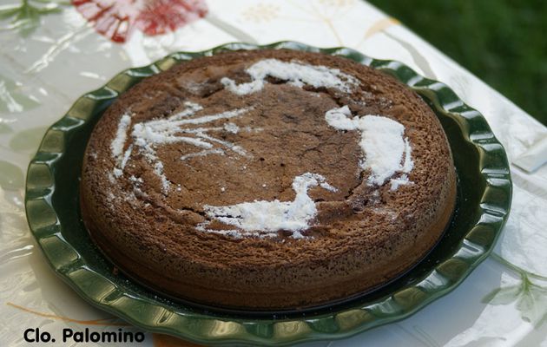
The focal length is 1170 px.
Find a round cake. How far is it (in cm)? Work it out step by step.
Location: (268, 180)
Endpoints: (81, 185), (453, 174)
Apparent span = sqrt((453 - 81)^2 + (185 - 174)^2) = 372 px
Real span ≈ 24.0 cm
Depth = focal length * real span / apparent span = 1170 * 24.0 / 372 = 75.5 cm
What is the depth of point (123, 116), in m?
0.814
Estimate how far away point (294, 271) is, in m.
0.705
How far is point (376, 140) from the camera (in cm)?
77.3
